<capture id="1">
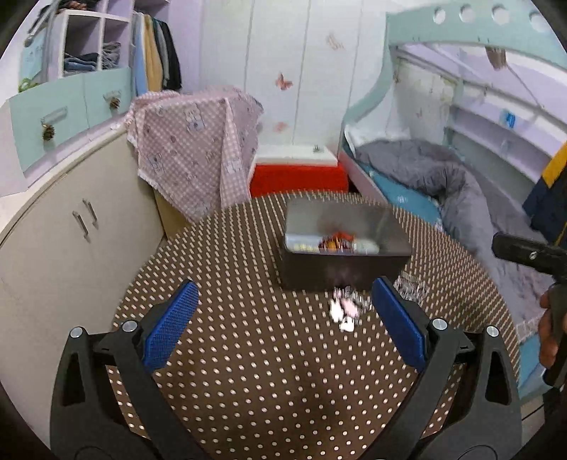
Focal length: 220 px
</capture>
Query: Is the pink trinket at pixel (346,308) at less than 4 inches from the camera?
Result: no
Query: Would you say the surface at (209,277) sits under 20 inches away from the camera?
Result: yes
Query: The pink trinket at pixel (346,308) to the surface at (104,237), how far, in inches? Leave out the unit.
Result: 32.5
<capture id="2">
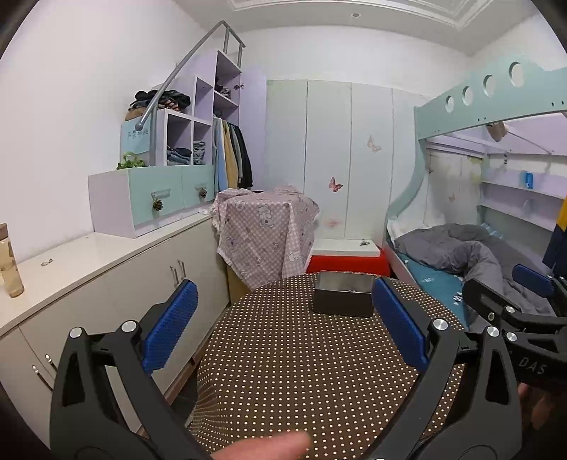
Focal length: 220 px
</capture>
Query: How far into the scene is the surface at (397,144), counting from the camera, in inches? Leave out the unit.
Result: 66.6
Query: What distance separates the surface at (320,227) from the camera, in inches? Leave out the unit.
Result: 77.4
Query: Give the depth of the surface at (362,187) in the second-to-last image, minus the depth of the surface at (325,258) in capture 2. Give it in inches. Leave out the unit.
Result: -13.0
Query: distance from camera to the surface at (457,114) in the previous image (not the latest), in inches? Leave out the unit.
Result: 55.6
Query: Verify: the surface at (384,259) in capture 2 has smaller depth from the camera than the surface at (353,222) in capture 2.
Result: yes
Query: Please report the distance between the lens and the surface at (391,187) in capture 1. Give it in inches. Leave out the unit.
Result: 43.7
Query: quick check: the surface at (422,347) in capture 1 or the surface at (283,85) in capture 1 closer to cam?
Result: surface at (422,347) in capture 1
